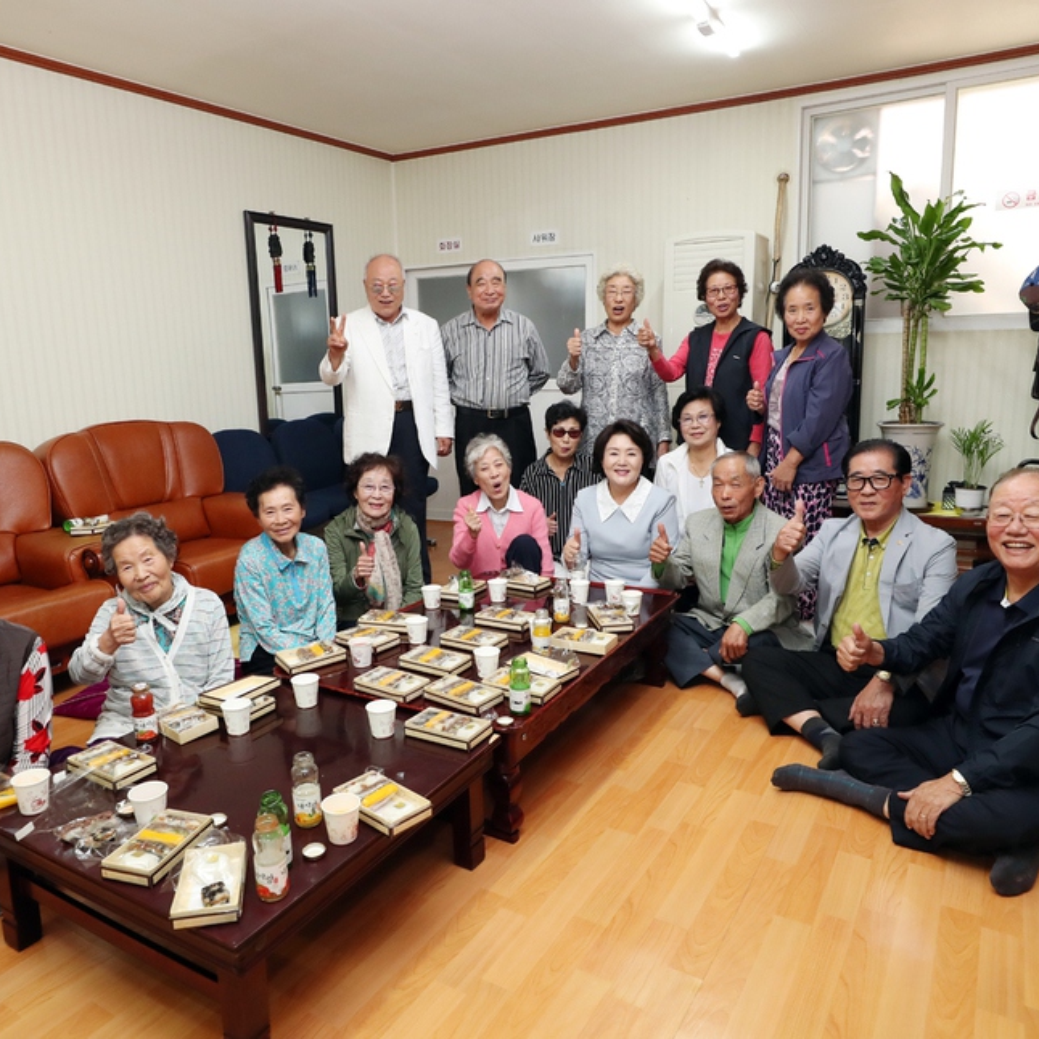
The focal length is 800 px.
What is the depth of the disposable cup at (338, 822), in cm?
156.4
